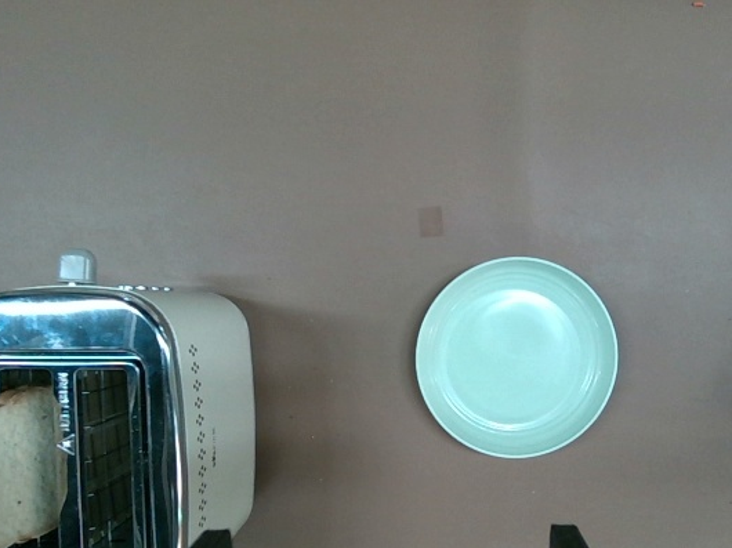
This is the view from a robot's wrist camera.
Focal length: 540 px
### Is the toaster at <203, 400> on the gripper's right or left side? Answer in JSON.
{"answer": "left"}

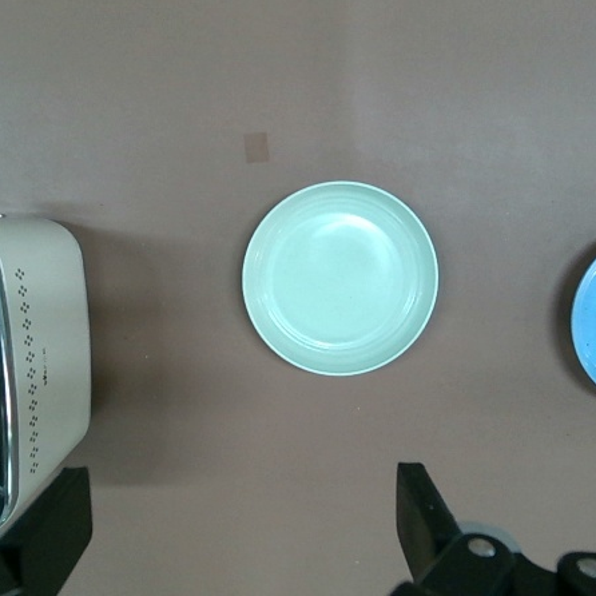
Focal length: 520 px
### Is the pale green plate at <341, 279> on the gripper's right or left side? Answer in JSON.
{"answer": "right"}

